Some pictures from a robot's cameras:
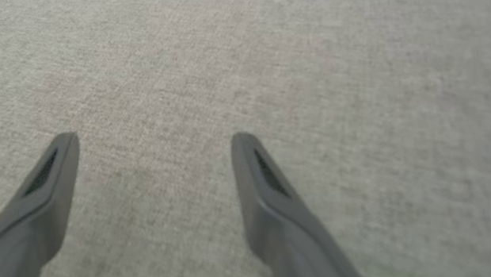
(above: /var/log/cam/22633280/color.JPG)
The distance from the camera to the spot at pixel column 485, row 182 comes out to 12 cm.
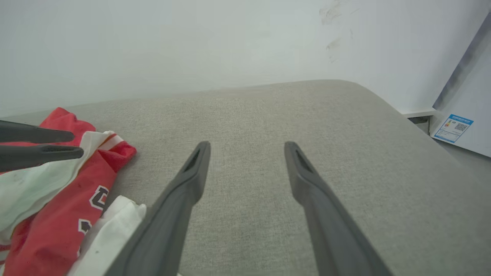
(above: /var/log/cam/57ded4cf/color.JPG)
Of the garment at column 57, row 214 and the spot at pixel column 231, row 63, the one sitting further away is the spot at pixel column 231, row 63.
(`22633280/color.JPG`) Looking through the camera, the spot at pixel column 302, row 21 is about 18 cm away.
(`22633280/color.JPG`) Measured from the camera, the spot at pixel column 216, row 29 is 18 cm away.
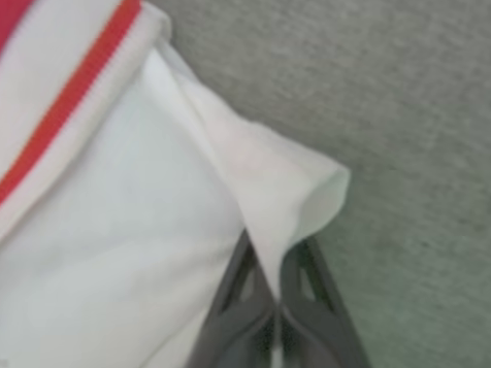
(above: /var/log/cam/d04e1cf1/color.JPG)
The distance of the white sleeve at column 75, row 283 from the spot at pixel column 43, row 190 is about 2 cm.
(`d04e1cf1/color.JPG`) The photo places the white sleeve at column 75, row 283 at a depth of 9 cm.
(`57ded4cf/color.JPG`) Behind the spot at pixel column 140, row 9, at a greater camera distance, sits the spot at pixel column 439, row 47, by 13 cm.
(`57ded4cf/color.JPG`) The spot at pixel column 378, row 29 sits 54 cm from the camera.
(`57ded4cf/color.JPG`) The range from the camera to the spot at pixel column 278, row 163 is 23 cm.
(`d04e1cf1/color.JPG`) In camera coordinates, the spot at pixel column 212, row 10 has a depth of 10 cm.
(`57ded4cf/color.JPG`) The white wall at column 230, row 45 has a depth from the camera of 54 cm.
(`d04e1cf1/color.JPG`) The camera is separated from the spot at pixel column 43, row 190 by 9 cm.
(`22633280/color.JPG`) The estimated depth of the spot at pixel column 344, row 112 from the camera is 14 cm.
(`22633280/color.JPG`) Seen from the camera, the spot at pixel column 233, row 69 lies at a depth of 15 cm.
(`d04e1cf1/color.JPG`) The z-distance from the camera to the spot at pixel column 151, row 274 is 9 cm.
